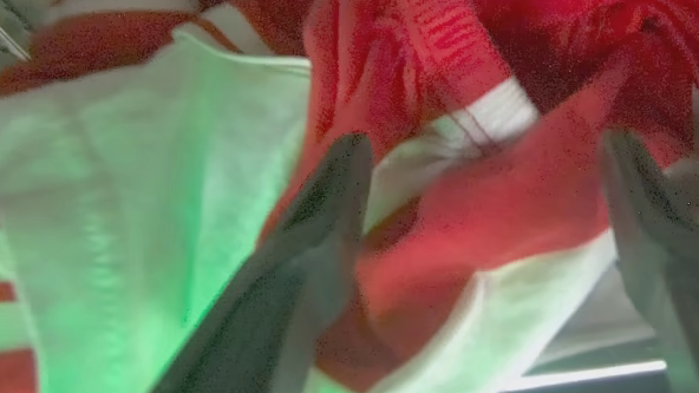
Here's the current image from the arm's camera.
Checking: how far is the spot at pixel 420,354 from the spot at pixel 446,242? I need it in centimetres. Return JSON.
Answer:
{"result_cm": 2.0}
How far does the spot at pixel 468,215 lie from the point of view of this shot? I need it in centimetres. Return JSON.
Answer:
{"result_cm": 10.9}
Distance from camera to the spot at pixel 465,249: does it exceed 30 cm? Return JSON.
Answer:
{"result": false}
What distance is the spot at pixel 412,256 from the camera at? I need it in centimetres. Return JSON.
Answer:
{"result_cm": 11.2}
